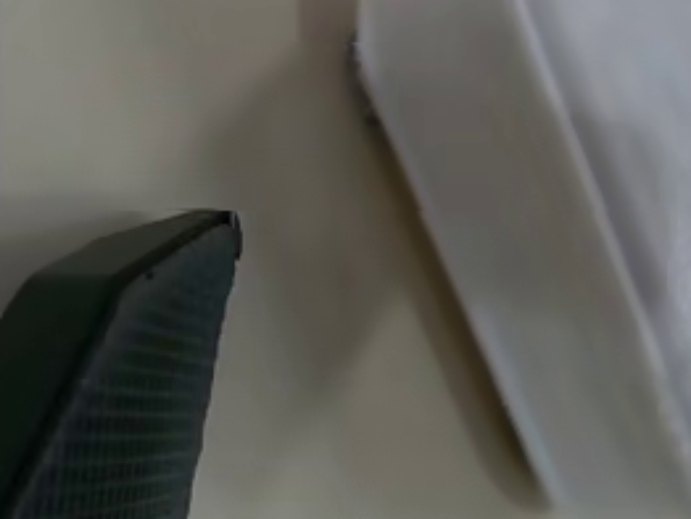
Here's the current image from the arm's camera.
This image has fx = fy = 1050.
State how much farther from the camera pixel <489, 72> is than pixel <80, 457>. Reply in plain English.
The depth of pixel <489, 72> exceeds that of pixel <80, 457> by 0.041 metres.
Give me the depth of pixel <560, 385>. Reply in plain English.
The distance between the camera and pixel <560, 385> comes out to 0.123 metres.
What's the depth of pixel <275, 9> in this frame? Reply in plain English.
Pixel <275, 9> has a depth from the camera of 0.119 metres.
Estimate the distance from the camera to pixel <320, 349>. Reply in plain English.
The distance between the camera and pixel <320, 349> comes out to 0.116 metres.
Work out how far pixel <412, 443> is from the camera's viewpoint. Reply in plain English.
The range from the camera to pixel <412, 443> is 0.125 metres.
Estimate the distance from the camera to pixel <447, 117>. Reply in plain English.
Pixel <447, 117> is at a depth of 0.117 metres.
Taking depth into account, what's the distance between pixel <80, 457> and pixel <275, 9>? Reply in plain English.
The distance of pixel <80, 457> from pixel <275, 9> is about 0.064 metres.
